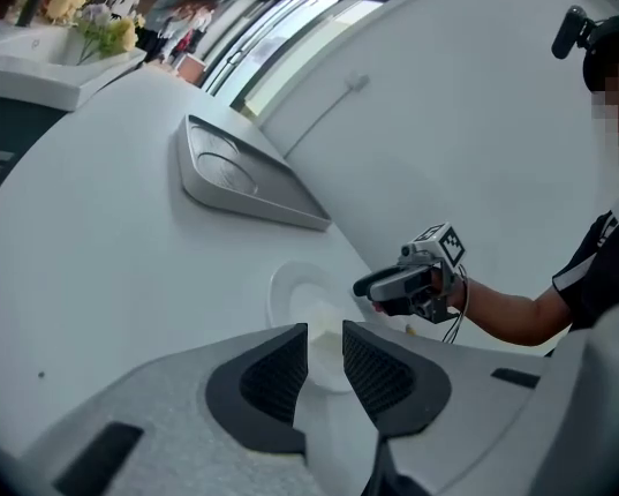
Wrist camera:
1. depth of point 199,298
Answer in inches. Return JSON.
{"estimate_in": 4.5}
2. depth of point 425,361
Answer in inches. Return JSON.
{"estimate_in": 2.1}
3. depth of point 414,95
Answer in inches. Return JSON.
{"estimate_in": 19.8}
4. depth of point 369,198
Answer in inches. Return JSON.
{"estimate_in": 24.7}
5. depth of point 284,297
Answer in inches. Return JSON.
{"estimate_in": 6.7}
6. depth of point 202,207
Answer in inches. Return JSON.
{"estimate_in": 6.6}
